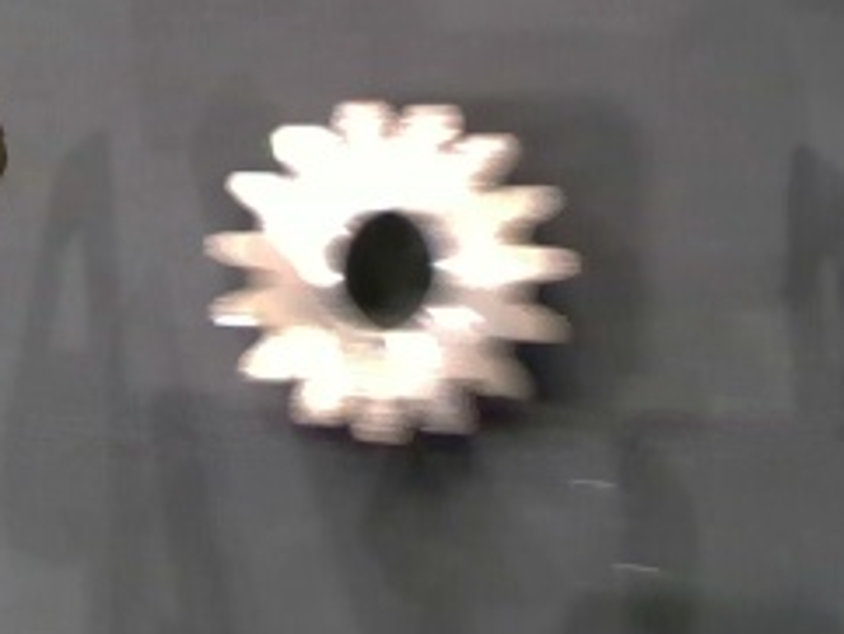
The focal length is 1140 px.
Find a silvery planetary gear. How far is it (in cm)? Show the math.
Pixel: (386, 180)
Edges: (246, 271), (572, 271)
Size in pixels = 572 - 246 = 326 px
Physical size: about 4.1 cm
Distance from the camera = focal length * physical size / size in pixels = 1140 * 4.1 / 326 = 14.3 cm
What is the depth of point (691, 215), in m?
0.164
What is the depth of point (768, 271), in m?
0.164
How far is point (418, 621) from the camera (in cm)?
16.6
